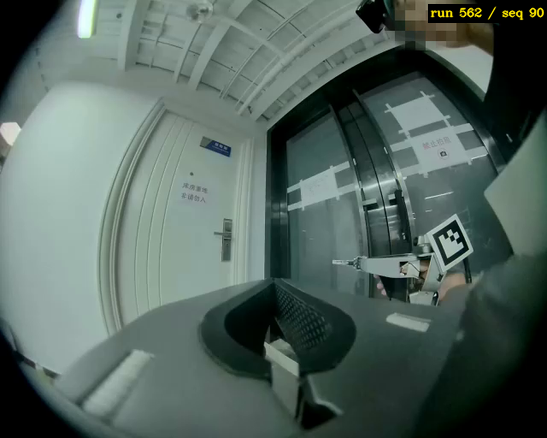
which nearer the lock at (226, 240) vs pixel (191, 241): Pixel (191, 241).
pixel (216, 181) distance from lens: 38.1 inches.
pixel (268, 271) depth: 39.7 inches.
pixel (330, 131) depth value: 36.7 inches.
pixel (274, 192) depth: 47.2 inches.
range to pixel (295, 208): 41.8 inches.
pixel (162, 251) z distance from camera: 25.3 inches.
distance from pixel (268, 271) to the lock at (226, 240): 16.6 inches.
